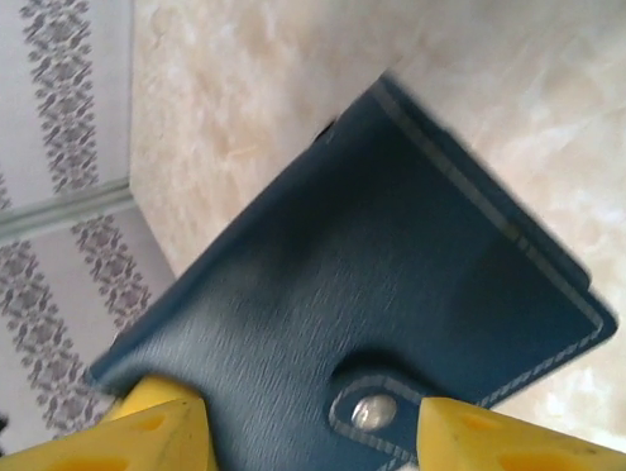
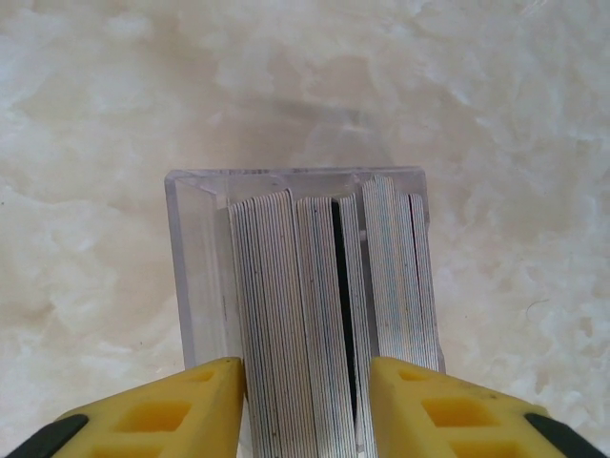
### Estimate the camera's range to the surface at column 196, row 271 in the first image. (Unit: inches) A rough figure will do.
Approx. 4 in.

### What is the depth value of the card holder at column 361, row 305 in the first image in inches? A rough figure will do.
Approx. 4 in.

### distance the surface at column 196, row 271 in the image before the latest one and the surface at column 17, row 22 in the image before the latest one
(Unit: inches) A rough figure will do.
Approx. 22 in.

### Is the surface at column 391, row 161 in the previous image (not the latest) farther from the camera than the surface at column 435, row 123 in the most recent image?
No.

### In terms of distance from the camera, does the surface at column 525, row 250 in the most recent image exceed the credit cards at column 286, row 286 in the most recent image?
Yes.

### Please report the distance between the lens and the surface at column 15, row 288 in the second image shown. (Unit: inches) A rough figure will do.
Approx. 6 in.

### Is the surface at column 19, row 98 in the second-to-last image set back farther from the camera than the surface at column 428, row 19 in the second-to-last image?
Yes.

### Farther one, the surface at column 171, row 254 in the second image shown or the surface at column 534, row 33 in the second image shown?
The surface at column 534, row 33 in the second image shown.

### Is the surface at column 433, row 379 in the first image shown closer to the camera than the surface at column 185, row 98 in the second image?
Yes.

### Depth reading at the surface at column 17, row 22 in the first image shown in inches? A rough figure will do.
Approx. 21 in.

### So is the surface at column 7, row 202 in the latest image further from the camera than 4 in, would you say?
Yes.

